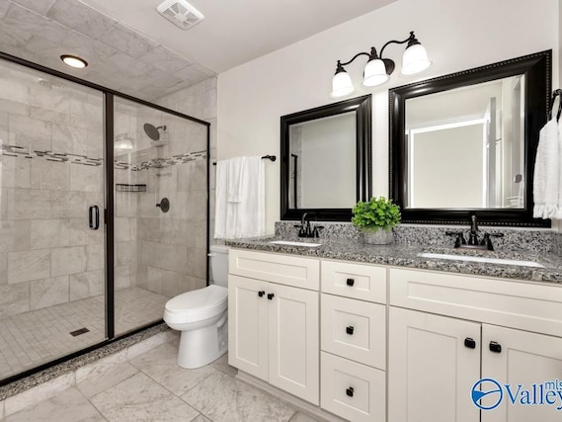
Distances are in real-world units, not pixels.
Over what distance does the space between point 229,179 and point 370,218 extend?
1.29 m

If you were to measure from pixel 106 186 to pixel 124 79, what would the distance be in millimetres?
1333

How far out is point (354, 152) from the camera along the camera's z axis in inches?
68.8

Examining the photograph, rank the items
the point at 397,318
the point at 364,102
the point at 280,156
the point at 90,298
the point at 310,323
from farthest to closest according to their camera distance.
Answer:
1. the point at 90,298
2. the point at 280,156
3. the point at 364,102
4. the point at 310,323
5. the point at 397,318

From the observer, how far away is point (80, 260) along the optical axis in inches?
100

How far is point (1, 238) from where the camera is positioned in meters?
2.13

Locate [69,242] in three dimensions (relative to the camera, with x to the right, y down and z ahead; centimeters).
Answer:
(-207, 31, 250)

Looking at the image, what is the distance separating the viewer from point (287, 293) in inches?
53.9

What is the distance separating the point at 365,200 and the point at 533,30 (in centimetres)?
113

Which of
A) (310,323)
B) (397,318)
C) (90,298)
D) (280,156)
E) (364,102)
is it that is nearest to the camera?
(397,318)

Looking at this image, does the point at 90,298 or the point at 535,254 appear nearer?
the point at 535,254

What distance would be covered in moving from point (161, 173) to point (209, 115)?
0.78m

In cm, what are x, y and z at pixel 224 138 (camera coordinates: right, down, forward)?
(-54, -69, 247)

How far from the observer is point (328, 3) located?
1637 mm

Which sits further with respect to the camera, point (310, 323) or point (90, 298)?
point (90, 298)

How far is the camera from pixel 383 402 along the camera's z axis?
1103 mm

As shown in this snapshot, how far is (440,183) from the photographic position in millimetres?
1480

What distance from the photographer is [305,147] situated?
1962 millimetres

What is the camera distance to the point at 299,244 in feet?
5.10

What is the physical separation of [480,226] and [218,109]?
2.29 m

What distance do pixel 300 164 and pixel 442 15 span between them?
46.7 inches

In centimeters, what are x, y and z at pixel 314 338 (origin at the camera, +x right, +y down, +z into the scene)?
(16, 63, 128)

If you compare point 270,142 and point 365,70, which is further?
point 270,142
